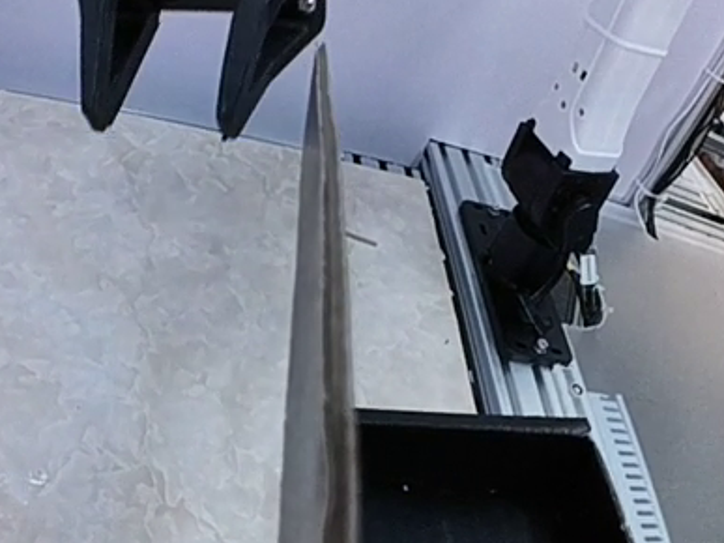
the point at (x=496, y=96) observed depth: 72.1 centimeters
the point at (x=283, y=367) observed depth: 44.0 centimeters
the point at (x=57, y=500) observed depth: 31.6 centimeters
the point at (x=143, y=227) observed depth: 49.1 centimeters
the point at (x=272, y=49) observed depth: 20.3 centimeters
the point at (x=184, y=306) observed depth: 44.9 centimeters
